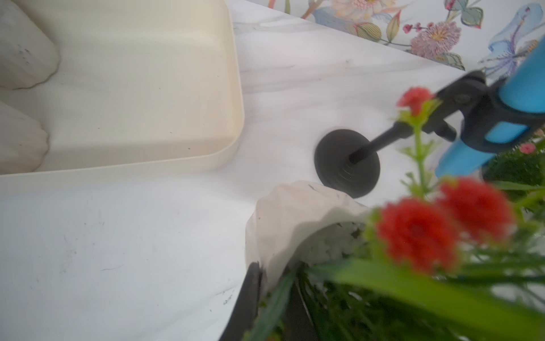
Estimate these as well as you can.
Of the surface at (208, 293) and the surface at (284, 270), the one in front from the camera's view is the surface at (284, 270).
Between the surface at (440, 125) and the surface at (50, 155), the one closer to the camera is the surface at (440, 125).
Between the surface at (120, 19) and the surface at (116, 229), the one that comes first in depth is the surface at (116, 229).
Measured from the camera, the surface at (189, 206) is 0.265 meters away.
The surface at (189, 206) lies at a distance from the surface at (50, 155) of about 0.190 meters.
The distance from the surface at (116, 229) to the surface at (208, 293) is 0.139 meters.
